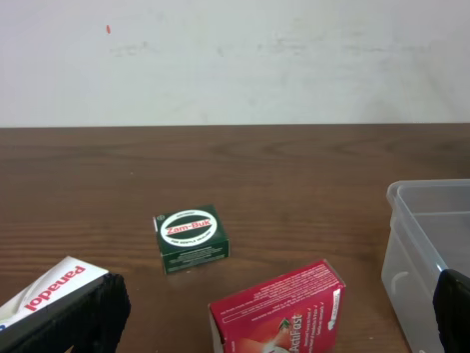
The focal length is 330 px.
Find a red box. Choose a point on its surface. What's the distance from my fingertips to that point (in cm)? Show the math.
Where the fingertips would meet: pixel (271, 288), depth: about 9.5 cm
Red box: pixel (278, 317), depth: about 19.6 cm
Ahead = object depth - fingertip depth = 19.6 - 9.5 = 10.1 cm
Right of the fingertips: about 0.4 cm
Down from the fingertips: about 5.3 cm
Total distance = sqrt(ahead^2 + right^2 + down^2) = sqrt(10.1^2 + 0.4^2 + 5.3^2) = 11.4 cm
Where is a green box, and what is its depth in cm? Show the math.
Position in the image: (193, 239)
Edge pixels: (159, 245), (224, 229)
Apparent size = sqrt((224 - 159)^2 + (245 - 229)^2) = 67 px
Physical size: about 6.3 cm
Depth = focal length * physical size / apparent size = 330 * 6.3 / 67 = 31.0 cm
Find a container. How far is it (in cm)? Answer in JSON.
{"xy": [465, 219], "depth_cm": 28.8}
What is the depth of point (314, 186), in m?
0.442
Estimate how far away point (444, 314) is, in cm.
9.0
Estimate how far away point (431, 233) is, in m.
0.293
